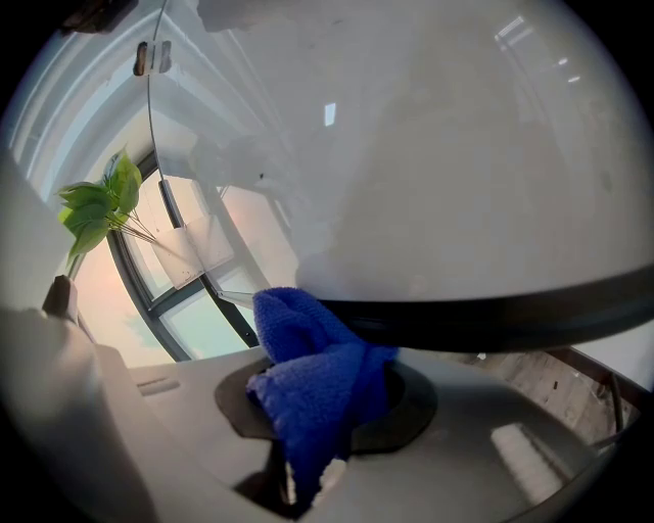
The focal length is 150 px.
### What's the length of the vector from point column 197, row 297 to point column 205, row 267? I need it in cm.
Around 82.1 centimetres.

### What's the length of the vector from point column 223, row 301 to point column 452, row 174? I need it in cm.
Around 44.0 centimetres.

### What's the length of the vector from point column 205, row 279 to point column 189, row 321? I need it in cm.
Around 85.6 centimetres.

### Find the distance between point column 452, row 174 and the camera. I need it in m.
The camera is 0.028 metres from point column 452, row 174.

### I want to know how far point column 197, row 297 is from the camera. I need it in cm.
Around 78.3 centimetres.

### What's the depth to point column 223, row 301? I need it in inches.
Somewhere near 13.2 inches.

